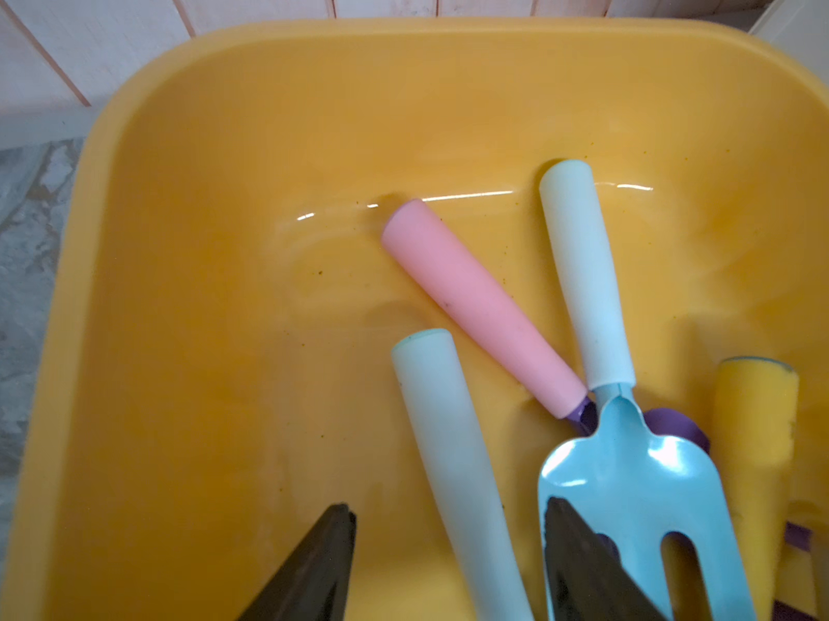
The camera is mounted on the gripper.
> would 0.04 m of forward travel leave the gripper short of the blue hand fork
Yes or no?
no
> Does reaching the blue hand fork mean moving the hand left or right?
Right, as far as I can tell.
